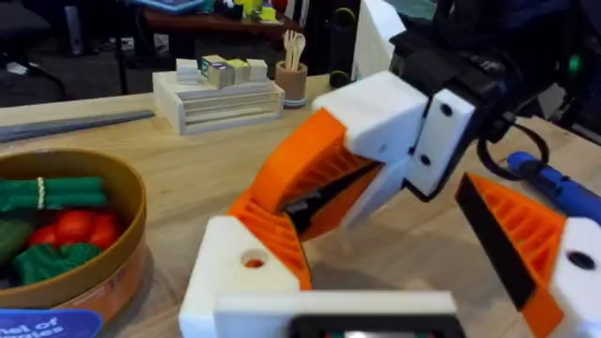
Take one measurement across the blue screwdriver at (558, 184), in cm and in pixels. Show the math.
True size ≈ 4.2 cm
Edge pixels: (549, 198), (564, 175)
Apparent size = √((564 − 549)² + (198 − 175)²) = 27 px
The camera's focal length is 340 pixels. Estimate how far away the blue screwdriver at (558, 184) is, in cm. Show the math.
Distance = focal length × true size ÷ apparent size = 340 × 4.2 ÷ 27 = 52.9 cm
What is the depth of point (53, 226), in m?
0.26
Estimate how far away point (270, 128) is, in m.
0.57
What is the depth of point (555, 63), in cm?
22.7
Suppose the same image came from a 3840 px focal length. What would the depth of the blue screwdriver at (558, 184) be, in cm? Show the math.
Distance = focal length × true size ÷ apparent size = 3840 × 4.2 ÷ 27 = 597.3 cm
